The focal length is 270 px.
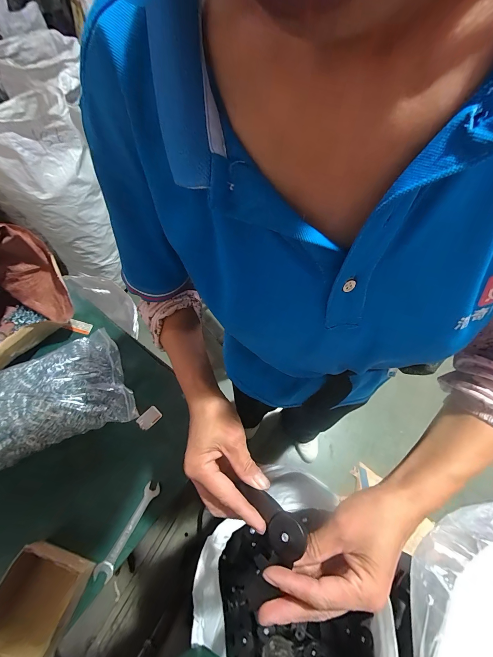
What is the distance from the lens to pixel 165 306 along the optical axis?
32.6 cm

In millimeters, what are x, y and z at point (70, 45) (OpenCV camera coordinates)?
(-716, -1153, 1095)

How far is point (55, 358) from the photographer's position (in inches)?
17.77

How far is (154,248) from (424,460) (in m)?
0.337

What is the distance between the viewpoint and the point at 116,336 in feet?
1.834

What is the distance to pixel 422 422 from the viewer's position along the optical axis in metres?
1.302

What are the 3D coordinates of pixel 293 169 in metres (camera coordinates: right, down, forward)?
(0.027, -0.090, 0.153)

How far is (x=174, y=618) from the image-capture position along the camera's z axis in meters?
0.655

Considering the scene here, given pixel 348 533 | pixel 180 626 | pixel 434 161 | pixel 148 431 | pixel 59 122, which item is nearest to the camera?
pixel 434 161

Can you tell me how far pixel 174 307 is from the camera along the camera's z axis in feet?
1.066

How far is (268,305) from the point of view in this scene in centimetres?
22.4

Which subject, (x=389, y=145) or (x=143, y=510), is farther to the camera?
(x=143, y=510)

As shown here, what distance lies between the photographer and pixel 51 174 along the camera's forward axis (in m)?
1.029

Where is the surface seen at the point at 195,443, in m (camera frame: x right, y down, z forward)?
(-0.049, 0.112, 0.260)

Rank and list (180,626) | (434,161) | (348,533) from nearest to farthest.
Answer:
(434,161) < (348,533) < (180,626)

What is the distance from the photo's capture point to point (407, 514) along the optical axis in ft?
0.801

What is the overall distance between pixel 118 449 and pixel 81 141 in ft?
3.692

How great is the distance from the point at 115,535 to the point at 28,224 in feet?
5.621

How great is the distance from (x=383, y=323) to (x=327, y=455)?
1173 millimetres

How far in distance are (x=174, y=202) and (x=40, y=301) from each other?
1.661 feet

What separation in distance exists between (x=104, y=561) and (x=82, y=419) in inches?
8.21

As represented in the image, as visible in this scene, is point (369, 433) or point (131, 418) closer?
point (131, 418)
